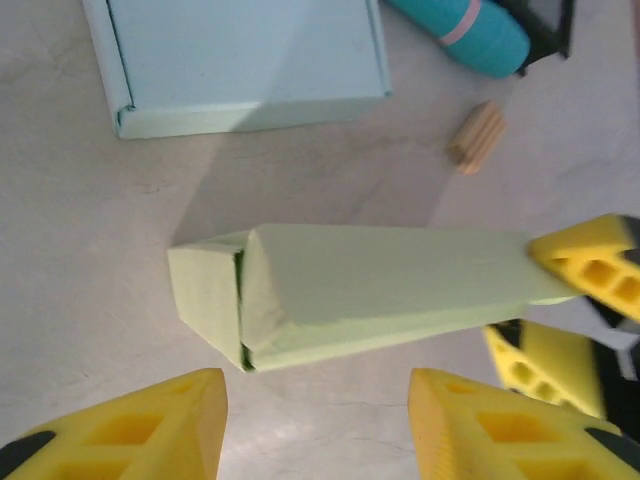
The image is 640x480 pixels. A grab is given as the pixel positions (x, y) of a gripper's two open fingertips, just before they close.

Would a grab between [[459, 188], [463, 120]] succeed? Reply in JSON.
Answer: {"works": false, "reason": "finger_hits_object"}

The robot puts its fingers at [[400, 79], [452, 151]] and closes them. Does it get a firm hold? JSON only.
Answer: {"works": false, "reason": "finger_hits_object"}

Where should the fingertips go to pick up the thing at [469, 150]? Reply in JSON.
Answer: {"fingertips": [[456, 112], [487, 159]]}

